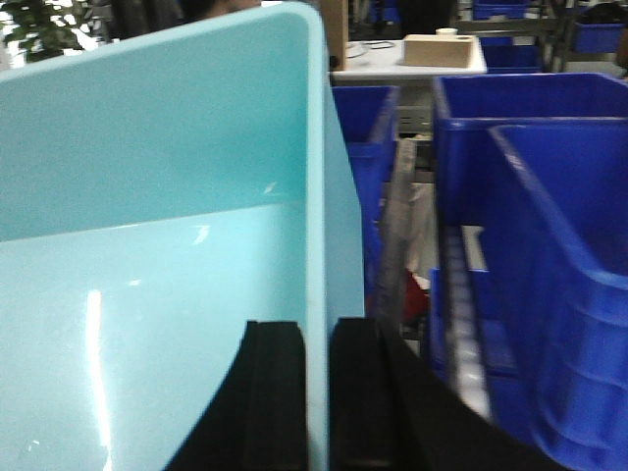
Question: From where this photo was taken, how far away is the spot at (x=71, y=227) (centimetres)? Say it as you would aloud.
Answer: twenty-five centimetres

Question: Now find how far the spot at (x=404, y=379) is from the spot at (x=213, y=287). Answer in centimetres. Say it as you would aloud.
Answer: fourteen centimetres

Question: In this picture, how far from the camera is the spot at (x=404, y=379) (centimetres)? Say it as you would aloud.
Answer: nine centimetres

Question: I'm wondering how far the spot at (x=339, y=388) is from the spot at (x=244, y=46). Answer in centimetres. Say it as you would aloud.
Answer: twelve centimetres

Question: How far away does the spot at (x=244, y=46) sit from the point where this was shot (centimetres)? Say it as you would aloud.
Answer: sixteen centimetres

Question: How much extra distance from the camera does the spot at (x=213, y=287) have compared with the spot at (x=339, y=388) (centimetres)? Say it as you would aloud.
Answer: twelve centimetres

